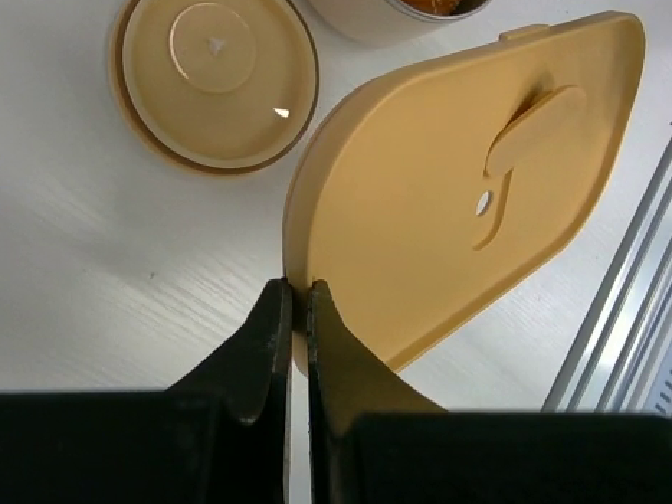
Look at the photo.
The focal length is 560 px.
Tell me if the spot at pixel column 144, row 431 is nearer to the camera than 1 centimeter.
no
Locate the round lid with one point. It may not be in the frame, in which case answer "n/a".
column 212, row 66
